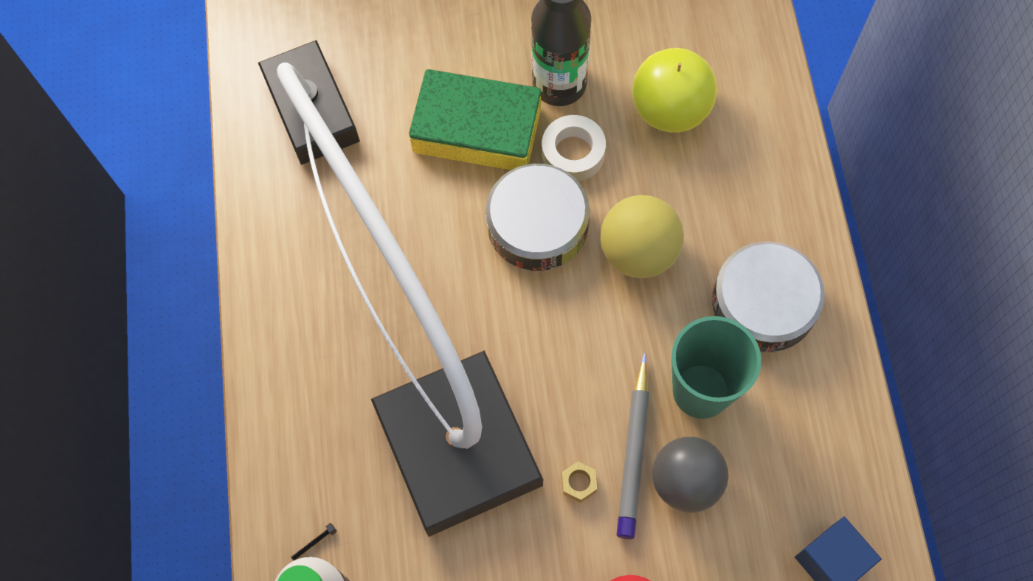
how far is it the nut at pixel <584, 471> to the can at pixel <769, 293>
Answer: about 0.202 m
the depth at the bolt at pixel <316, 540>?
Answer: about 0.916 m
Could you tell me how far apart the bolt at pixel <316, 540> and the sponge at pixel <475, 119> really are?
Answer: about 0.364 m
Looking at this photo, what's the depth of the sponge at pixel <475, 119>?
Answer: about 1.007 m
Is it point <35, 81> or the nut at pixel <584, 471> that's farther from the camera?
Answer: point <35, 81>
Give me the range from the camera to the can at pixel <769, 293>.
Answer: about 0.947 m
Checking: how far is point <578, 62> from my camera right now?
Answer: about 0.990 m
